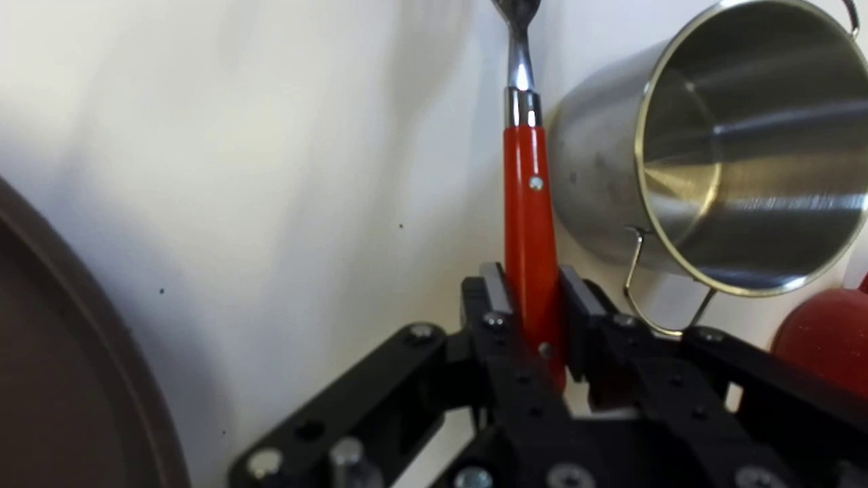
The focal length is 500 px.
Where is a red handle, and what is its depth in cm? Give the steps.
Pixel: (531, 253)
Endpoints: (505, 259), (556, 256)
Apparent span = sqrt((556 - 505)**2 + (259 - 256)**2) = 51 px
Actual span ~ 1.6 cm
Distance from the camera = focal length * actual span / apparent span = 500 * 1.6 / 51 = 15.7 cm
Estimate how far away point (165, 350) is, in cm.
18.4
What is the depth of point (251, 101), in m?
0.18
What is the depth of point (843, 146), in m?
0.17
